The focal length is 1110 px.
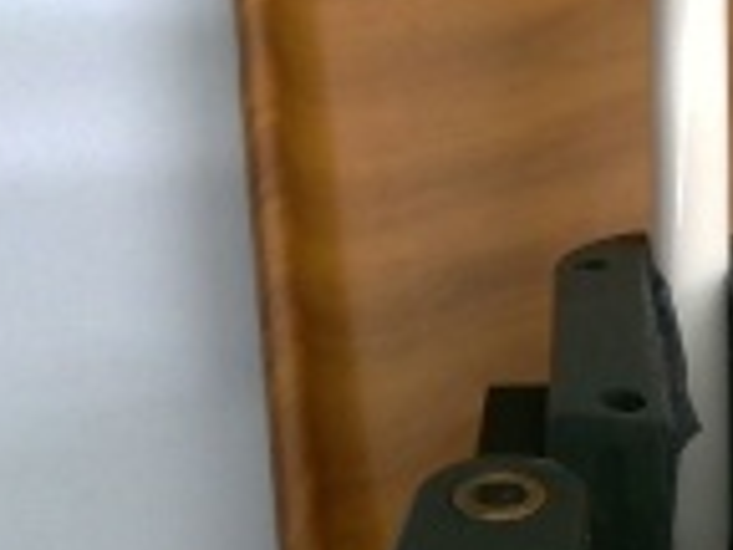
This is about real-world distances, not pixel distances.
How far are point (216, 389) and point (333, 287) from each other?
0.054 feet

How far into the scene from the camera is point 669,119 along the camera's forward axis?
0.095 m

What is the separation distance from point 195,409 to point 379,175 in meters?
0.029

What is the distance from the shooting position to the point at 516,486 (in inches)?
2.88

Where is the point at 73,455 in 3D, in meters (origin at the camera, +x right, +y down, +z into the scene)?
(-0.027, 0.017, 0.111)

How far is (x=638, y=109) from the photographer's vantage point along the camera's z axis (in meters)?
0.121

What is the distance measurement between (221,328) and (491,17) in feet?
0.142

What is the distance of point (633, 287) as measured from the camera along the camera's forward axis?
9.2 cm

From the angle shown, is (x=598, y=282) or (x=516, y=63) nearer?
(x=598, y=282)

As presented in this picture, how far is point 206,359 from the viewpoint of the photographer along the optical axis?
0.116 m

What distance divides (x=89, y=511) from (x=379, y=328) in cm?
3.2

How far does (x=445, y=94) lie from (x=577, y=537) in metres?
0.061

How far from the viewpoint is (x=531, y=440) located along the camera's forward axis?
0.085 meters

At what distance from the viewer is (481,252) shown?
111 millimetres

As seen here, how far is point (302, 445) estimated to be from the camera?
9.9 cm

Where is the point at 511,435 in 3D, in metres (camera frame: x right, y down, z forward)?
(0.011, 0.013, 0.086)

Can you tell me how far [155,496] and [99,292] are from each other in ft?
0.069

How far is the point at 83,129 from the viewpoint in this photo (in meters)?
0.121

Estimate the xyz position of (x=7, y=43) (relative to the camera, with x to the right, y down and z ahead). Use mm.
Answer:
(-35, -23, 122)
